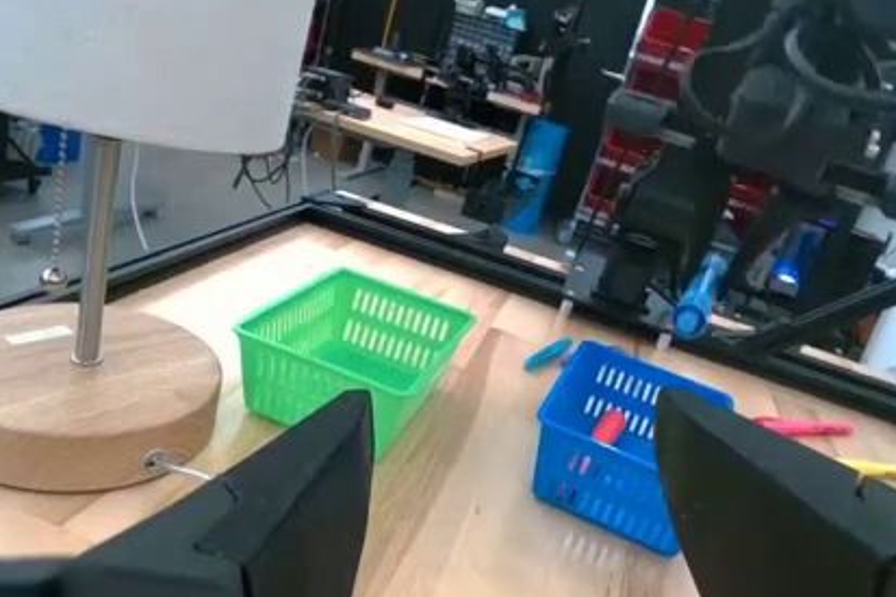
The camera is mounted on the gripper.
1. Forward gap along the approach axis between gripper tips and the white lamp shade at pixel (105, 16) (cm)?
18.5
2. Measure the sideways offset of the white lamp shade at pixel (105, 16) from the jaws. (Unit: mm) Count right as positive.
-142
